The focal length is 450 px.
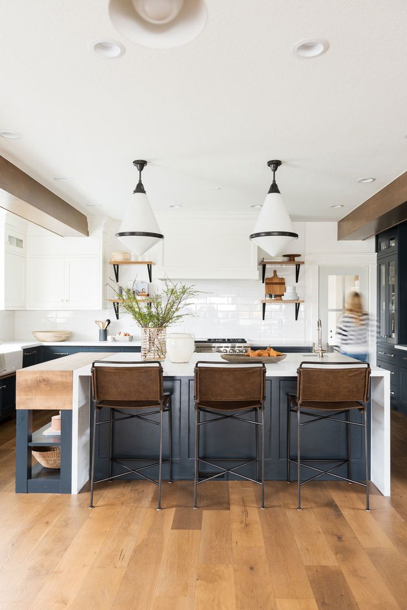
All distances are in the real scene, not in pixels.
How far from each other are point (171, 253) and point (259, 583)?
14.7ft

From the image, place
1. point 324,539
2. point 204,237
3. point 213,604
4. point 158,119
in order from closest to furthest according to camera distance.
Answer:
1. point 213,604
2. point 324,539
3. point 158,119
4. point 204,237

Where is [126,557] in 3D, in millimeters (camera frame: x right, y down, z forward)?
(-410, 1352, 2422)

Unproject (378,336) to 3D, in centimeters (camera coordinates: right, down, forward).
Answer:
(250, 45, 646)

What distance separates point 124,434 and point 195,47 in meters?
2.68

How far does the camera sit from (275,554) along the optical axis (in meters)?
2.46

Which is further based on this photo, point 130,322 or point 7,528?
point 130,322

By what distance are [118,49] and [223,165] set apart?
6.25ft

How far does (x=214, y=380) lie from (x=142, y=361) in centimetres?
59

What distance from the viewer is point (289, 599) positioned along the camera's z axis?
6.77 ft

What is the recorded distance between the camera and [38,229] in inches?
253

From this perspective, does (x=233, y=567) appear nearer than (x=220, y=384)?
Yes

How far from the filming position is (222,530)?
2.74 metres

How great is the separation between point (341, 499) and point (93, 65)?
3182mm

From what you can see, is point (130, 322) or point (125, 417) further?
point (130, 322)

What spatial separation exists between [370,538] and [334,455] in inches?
35.5

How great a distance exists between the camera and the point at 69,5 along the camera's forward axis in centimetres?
197

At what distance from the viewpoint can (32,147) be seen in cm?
365

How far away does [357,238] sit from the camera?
6.39 metres

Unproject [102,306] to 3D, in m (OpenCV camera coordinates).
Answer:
(-1.43, 0.02, 6.39)

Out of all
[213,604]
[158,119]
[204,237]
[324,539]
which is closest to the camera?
[213,604]

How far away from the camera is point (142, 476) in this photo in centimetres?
339

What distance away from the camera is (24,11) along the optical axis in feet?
6.59
